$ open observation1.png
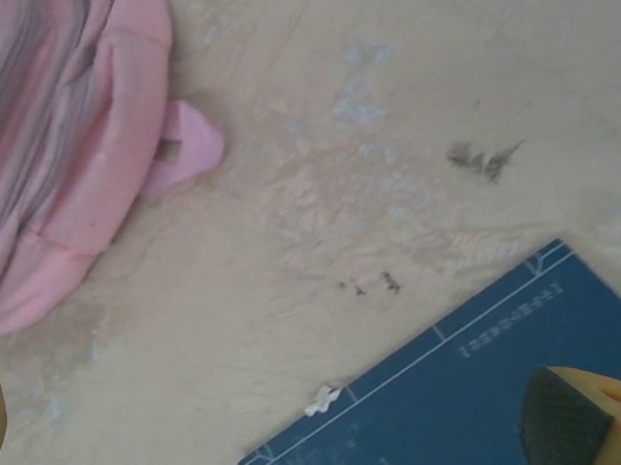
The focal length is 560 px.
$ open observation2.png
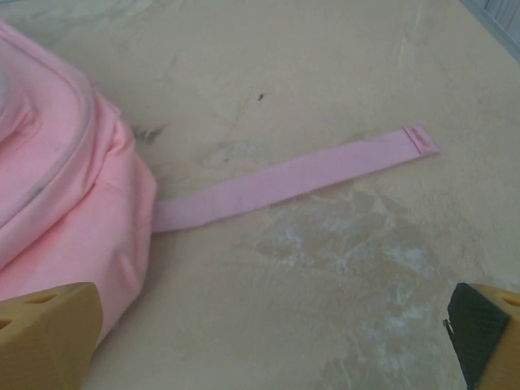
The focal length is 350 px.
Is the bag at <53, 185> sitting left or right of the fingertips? Left
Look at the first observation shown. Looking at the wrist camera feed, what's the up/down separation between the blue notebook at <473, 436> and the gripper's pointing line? Down 118mm
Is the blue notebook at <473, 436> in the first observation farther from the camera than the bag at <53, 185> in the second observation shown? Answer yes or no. Yes
